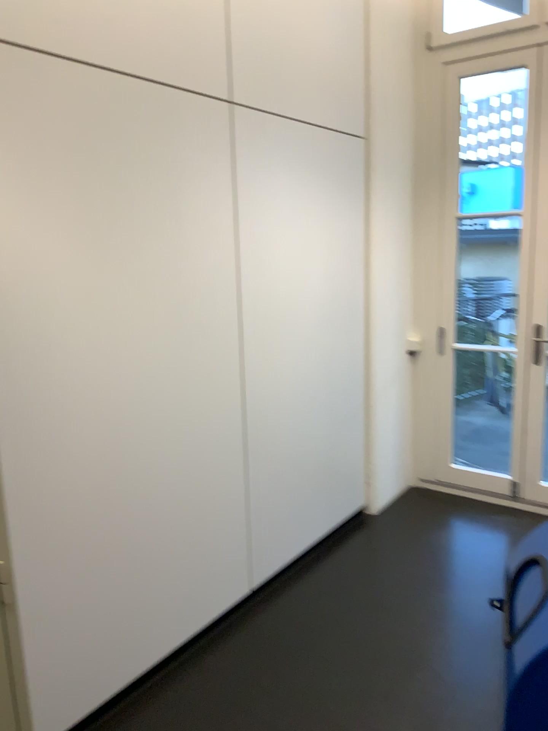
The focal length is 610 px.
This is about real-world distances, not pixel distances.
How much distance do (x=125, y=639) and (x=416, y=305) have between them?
2465mm

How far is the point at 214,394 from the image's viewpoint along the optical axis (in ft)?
8.11

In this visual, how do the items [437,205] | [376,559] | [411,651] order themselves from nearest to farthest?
1. [411,651]
2. [376,559]
3. [437,205]

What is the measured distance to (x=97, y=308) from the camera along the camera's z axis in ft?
6.35

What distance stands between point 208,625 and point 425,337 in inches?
83.4

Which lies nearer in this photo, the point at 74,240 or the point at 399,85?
the point at 74,240

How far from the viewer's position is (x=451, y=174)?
11.8 ft

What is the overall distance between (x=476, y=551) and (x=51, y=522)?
7.19 feet

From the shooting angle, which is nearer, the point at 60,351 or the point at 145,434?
the point at 60,351

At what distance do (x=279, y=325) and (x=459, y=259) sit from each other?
224cm

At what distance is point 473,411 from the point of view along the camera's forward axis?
4273mm

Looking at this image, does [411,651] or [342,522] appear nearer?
[411,651]

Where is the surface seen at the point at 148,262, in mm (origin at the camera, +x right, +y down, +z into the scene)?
(-432, -329, 2107)

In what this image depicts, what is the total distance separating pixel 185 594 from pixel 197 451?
0.59 metres

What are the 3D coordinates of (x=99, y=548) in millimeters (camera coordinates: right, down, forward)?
(-579, 639, 2031)

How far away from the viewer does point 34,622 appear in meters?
1.82

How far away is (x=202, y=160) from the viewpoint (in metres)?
2.31

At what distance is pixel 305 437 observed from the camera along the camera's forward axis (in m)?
3.02

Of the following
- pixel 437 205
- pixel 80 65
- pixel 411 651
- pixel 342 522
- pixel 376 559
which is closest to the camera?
pixel 80 65

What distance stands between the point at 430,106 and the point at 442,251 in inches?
33.1

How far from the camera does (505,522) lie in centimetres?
347

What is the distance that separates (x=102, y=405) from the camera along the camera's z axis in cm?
199

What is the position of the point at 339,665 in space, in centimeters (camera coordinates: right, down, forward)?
(25, 117, 230)
